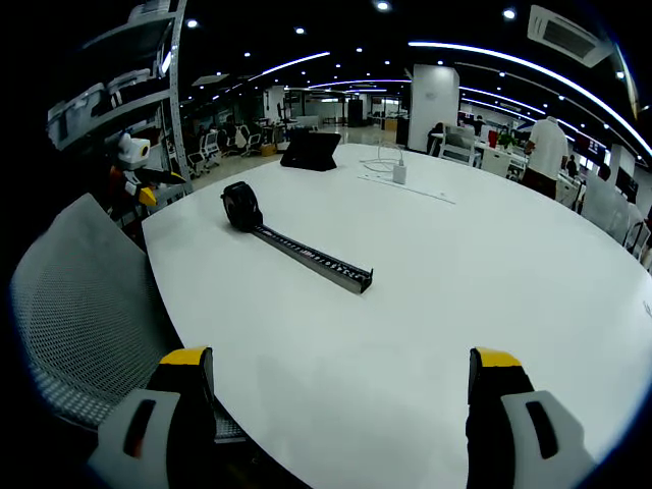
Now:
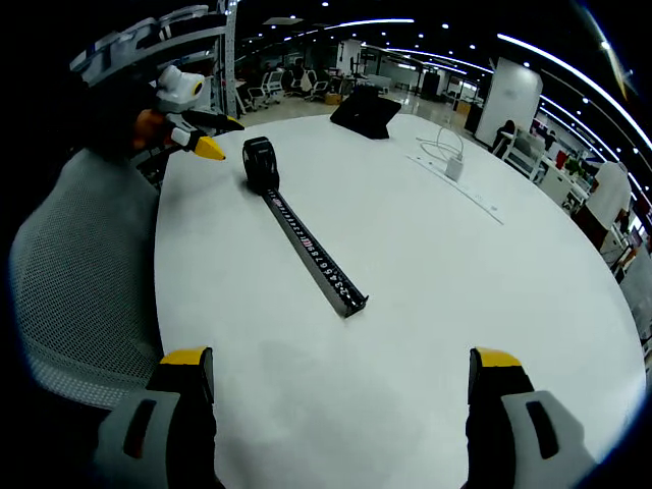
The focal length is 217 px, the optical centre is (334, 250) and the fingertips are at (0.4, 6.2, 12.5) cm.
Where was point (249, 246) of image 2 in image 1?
[255, 269]
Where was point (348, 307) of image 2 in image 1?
[361, 284]
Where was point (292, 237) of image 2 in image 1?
[291, 253]
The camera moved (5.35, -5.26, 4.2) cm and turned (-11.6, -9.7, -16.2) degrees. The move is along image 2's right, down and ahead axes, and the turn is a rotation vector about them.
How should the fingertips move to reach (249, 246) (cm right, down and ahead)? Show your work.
In image 1: (255, 269)
Lens distortion: small
With the camera's turn undone = (255, 269) rotated by (11.6, 9.7, 16.2) degrees = (298, 208)
Shift in x = 298 - 249 = 49 px
Pixels from centre = 298 - 334 = -36 px
Depth = (focal length * move right - pixels from centre * move ahead) / shift = (217 * 5.35 - (-36) * 4.2) / 49 = (1160.95 - (-151.2)) / 49 = 1312.15 / 49 = 26.8 cm
Right of the camera ~ -11.1 cm
Down from the camera ~ -0.5 cm
From the fingertips = (right, down, depth) - fingertips = (-11.1, -0.5, 26.8) - (0.4, 6.2, 12.5) = (-11.5, -6.7, 14.3) cm
Between the fingers? no
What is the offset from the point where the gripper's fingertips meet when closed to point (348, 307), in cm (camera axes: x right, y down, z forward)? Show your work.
In image 1: (361, 284)
Lens distortion: small
With the camera's turn undone = (361, 284) rotated by (11.6, 9.7, 16.2) degrees = (394, 252)
Shift in y = 252 - 307 = -55 px
Pixels from centre = 252 - 250 = 2 px
Depth = (focal length * move down - pixels from centre * move ahead) / shift = (217 * (-5.26) - 2 * 4.2) / (-55) = (-1141.42 - 8.4) / (-55) = -1149.82 / (-55) = 20.9 cm
Right of the camera ~ 1.4 cm
Down from the camera ~ 5.7 cm
From the fingertips = (right, down, depth) - fingertips = (1.4, 5.7, 20.9) - (0.4, 6.2, 12.5) = (1.0, -0.5, 8.4) cm
Between the fingers? no
